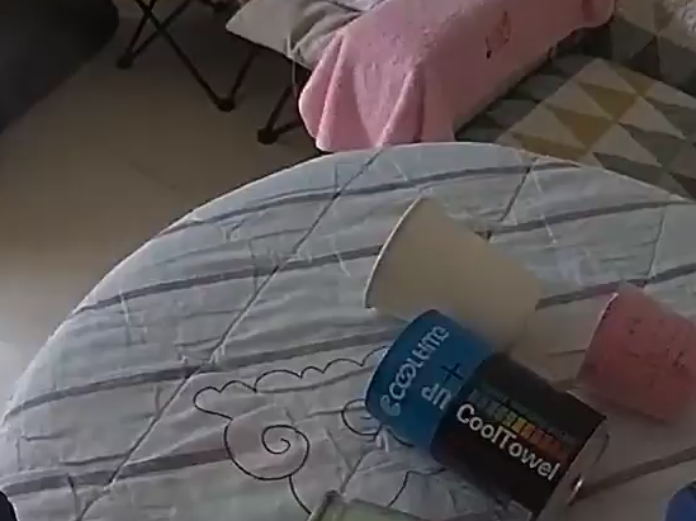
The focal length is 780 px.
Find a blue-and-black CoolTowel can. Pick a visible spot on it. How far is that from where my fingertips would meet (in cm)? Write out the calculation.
Where the fingertips would meet: at (332, 464), depth ≈ 13.1 cm
Blue-and-black CoolTowel can: at (448, 391), depth ≈ 36.4 cm
Forward = object depth − fingertip depth = 36.4 − 13.1 = 23.3 cm
Right of the fingertips ≈ 5.4 cm
Down from the fingertips ≈ 2.7 cm
Total distance = √(forward² + right² + down²) = √(23.3² + 5.4² + 2.7²) = 24.1 cm
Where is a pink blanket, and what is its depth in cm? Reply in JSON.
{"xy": [432, 53], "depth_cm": 99.7}
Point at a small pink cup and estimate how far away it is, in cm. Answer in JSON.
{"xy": [652, 363], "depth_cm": 37.8}
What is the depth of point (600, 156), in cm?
111.9
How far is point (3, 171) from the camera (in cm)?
173.2
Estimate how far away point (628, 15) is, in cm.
129.1
